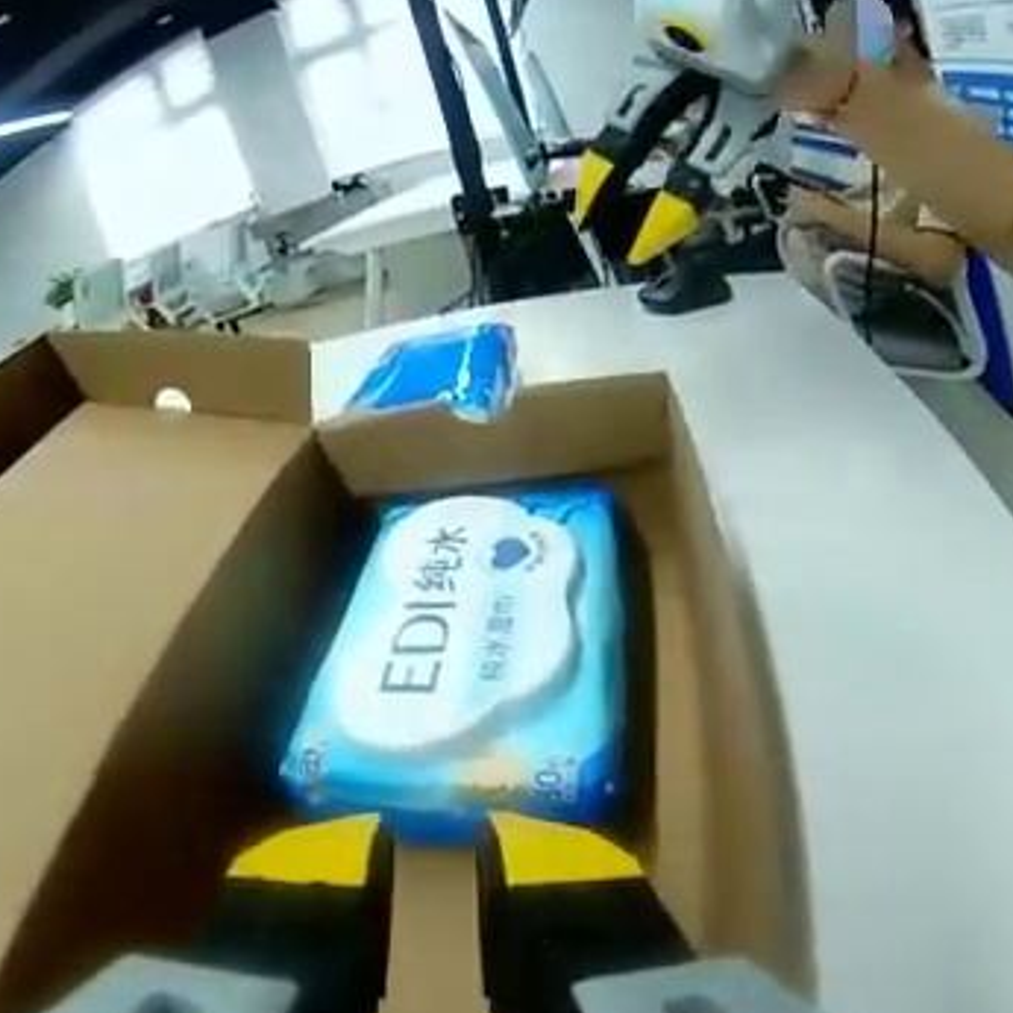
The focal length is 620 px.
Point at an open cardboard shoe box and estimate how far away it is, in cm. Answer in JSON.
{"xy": [30, 685], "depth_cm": 15.4}
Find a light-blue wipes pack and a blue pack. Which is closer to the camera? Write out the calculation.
Light-blue wipes pack: at (462, 644), depth ~ 18.6 cm
Blue pack: at (436, 374), depth ~ 37.2 cm
Depths: 18.6 < 37.2
Closer: light-blue wipes pack
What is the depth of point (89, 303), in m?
2.701
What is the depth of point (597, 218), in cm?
32.0
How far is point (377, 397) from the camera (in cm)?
36.3
